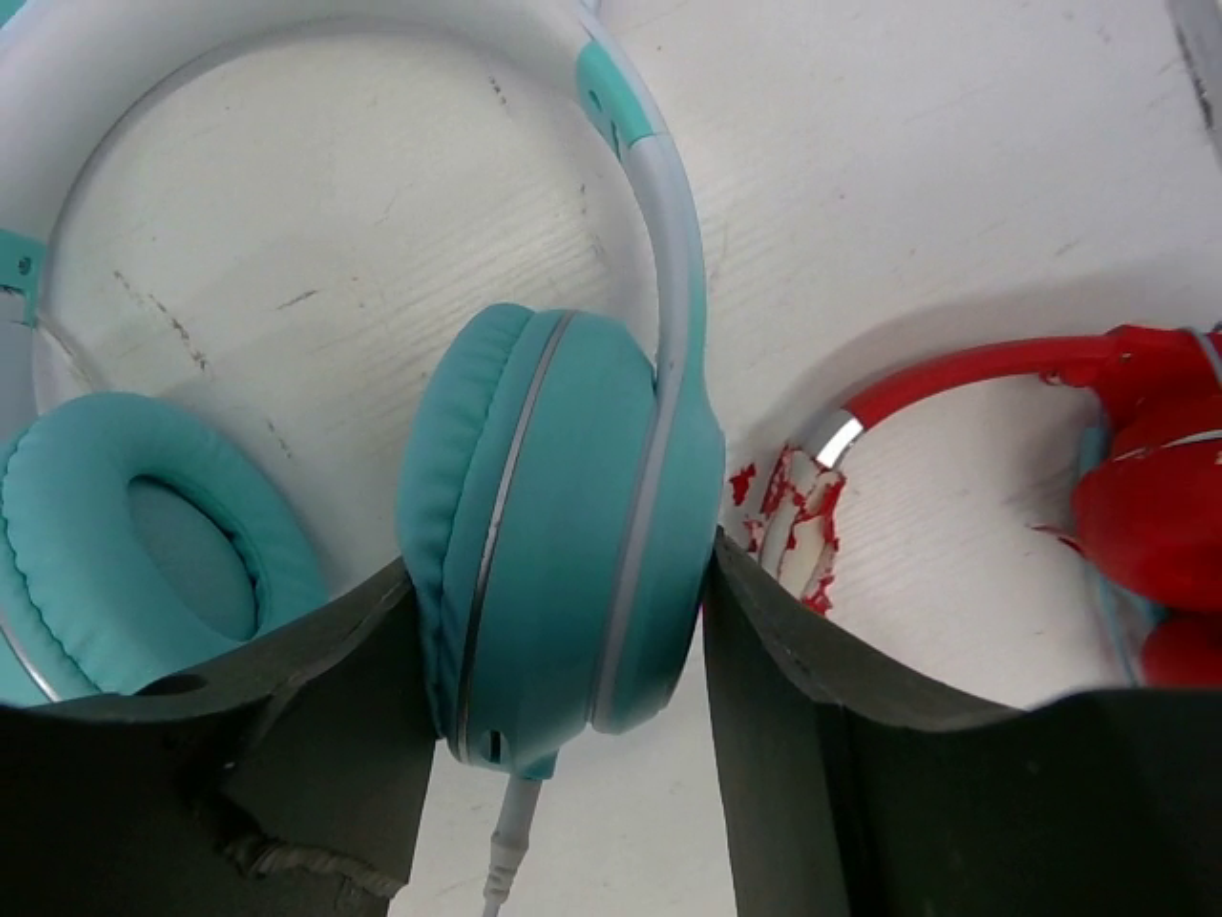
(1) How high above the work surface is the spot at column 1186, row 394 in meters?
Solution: Its height is 0.039 m.
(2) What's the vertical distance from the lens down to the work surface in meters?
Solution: It's 0.208 m up.
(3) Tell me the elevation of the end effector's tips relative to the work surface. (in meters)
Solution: The drop is 0.063 m.
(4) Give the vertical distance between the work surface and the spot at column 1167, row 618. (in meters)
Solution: It's 0.019 m up.
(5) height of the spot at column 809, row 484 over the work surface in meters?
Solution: It's 0.024 m up.
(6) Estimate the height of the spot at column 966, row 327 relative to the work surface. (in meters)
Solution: It's 0.000 m up.
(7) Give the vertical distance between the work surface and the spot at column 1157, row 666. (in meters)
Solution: Its height is 0.025 m.
